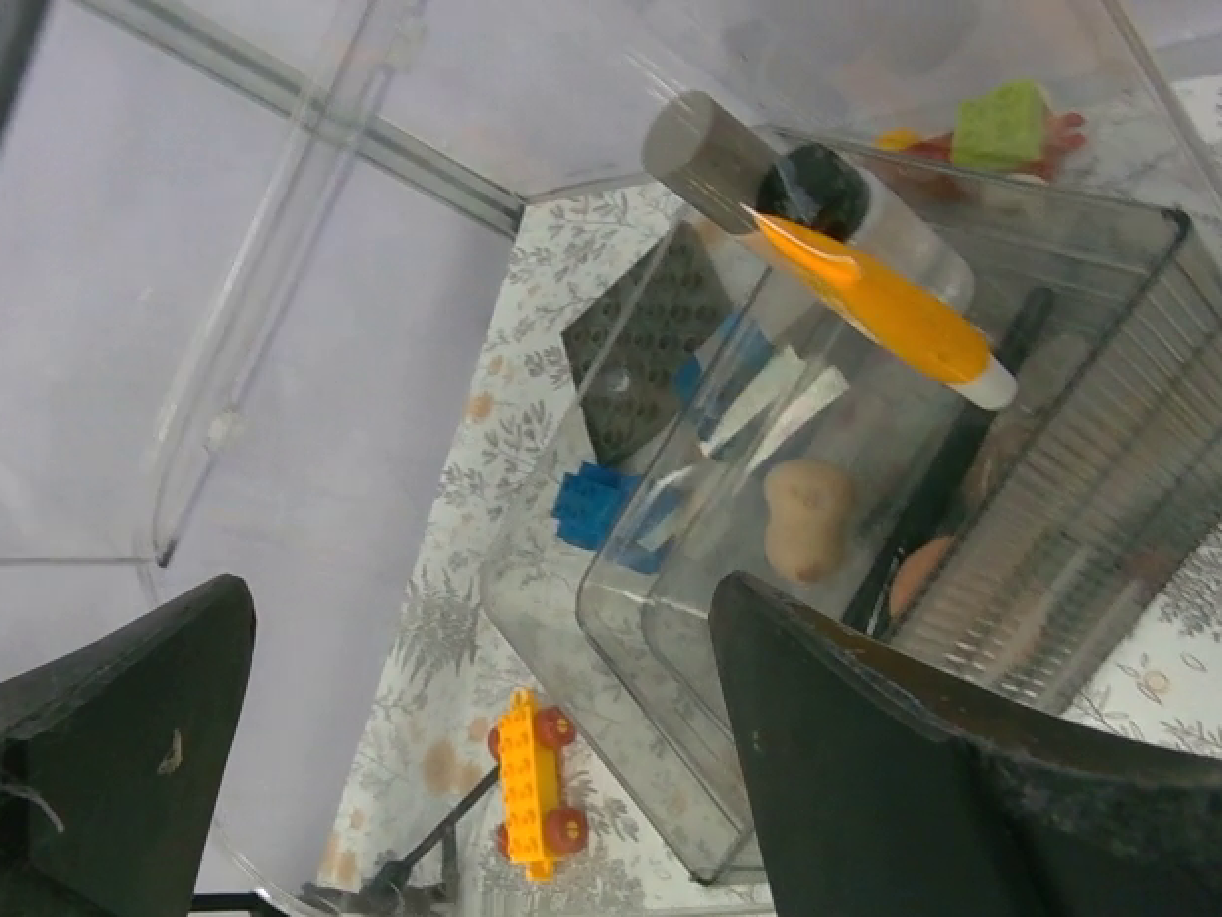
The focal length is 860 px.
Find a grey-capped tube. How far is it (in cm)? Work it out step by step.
Location: (699, 143)
Edge pixels: (657, 117), (754, 193)
Apparent size = sqrt((754 - 657)^2 + (193 - 117)^2) = 123 px
Real size: about 4.2 cm
Distance from the camera = focal length * real size / apparent size = 860 * 4.2 / 123 = 29.4 cm
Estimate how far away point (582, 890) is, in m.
0.522
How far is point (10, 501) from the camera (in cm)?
62.0
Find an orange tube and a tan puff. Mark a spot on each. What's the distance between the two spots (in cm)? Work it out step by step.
Orange tube: at (877, 302), depth: about 24.3 cm
Tan puff: at (808, 511), depth: about 36.8 cm
Offset in the image plane: about 6.8 cm
Depth offset = 36.8 - 24.3 = 12.5 cm
Straight-line distance = sqrt(offset in the image plane^2 + depth offset^2) = sqrt(6.8^2 + 12.5^2) = 14.2 cm
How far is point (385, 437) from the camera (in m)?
0.791
